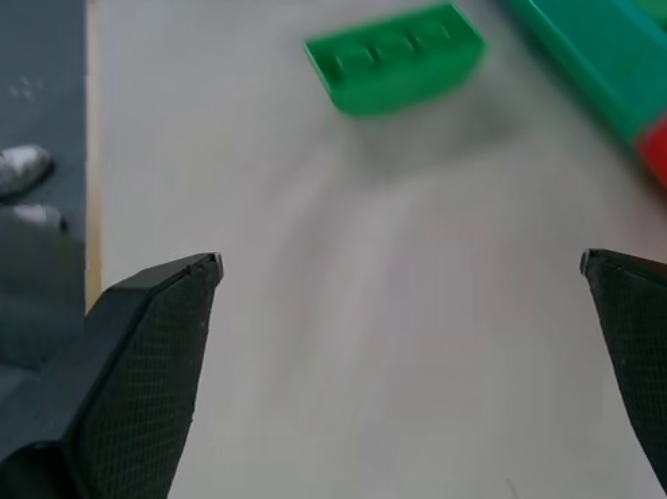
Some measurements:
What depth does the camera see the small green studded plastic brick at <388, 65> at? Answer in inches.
I'd estimate 7.5 in.

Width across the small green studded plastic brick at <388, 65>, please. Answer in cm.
My estimate is 3.2 cm.

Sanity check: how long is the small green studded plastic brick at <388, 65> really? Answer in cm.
I'd guess 6.0 cm.

